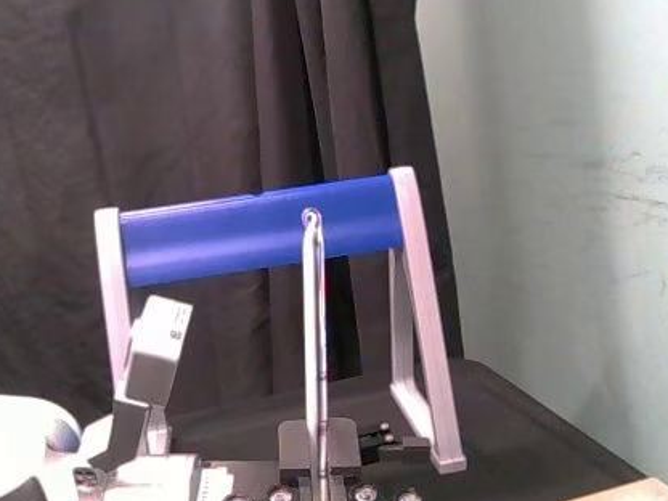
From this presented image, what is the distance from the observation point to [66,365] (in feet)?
4.312

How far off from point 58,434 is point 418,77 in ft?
2.300

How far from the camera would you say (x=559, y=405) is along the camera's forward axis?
118.9cm

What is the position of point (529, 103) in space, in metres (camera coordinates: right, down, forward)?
(0.327, -0.249, 1.082)

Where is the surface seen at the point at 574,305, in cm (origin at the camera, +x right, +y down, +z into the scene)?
(39.1, 8.9, 107.9)

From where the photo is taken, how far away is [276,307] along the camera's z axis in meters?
1.127

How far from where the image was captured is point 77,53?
46.38 inches

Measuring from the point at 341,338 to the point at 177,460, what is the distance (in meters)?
0.762

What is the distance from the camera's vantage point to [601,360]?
104.2 centimetres

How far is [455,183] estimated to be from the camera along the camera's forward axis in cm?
140.2

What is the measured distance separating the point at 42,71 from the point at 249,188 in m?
0.486

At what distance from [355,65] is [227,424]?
1.694 ft

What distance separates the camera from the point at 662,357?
2.991 feet

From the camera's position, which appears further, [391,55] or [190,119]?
[190,119]

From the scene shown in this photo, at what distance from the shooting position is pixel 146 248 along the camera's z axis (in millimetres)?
558

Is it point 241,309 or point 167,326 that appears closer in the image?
point 167,326

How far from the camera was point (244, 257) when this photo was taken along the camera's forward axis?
57.2 centimetres

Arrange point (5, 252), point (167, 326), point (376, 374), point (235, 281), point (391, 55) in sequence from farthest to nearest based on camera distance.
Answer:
point (5, 252), point (235, 281), point (391, 55), point (376, 374), point (167, 326)

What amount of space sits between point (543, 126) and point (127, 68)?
76.7 centimetres

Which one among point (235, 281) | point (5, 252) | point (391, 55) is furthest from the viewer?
point (5, 252)

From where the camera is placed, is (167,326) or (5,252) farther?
(5,252)

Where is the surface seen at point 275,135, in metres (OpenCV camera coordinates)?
(-0.102, -0.197, 1.073)

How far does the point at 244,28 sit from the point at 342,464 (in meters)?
1.061
